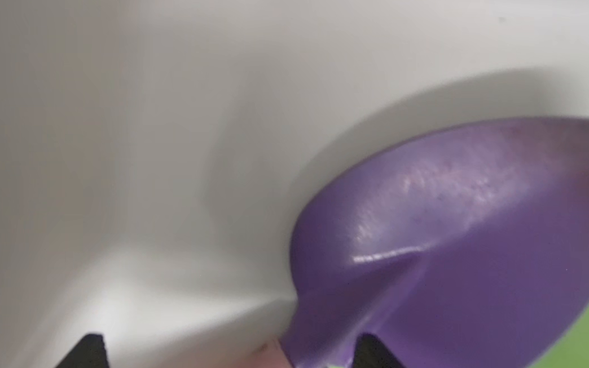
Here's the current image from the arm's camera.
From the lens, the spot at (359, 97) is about 13.6 cm away.
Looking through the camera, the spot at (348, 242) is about 13.7 cm away.
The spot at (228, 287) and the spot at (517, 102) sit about 11.3 cm from each other.
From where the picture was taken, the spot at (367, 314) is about 13.6 cm away.
